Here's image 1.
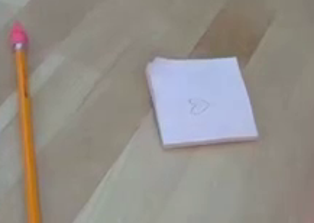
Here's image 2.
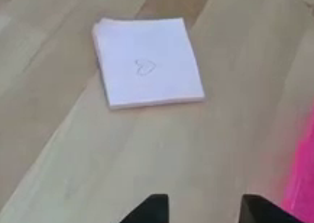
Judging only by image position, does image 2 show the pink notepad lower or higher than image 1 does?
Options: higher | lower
higher
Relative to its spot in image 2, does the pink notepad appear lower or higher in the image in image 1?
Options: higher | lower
lower
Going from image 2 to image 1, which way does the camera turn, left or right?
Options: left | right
left
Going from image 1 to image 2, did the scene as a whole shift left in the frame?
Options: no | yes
yes
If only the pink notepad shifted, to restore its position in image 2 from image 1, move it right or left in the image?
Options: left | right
left
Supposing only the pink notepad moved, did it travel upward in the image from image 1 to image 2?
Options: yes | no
yes
